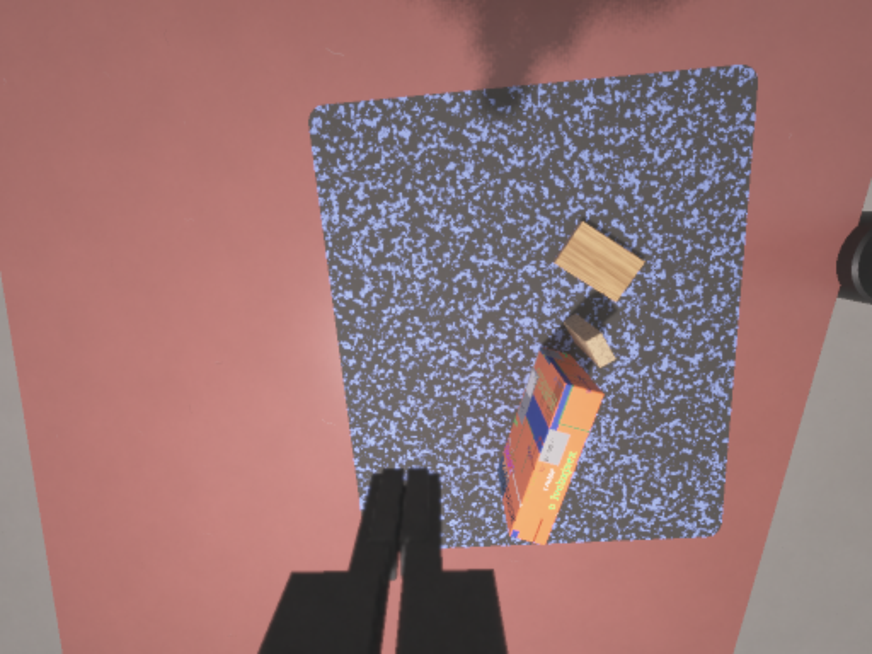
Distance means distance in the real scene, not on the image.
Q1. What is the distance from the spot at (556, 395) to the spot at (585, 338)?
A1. roughly 57mm

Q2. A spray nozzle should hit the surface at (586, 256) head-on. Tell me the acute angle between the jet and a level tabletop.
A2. roughly 90 deg

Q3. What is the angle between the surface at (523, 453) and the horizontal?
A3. roughly 90 deg

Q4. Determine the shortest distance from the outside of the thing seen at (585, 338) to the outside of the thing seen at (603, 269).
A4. roughly 30mm

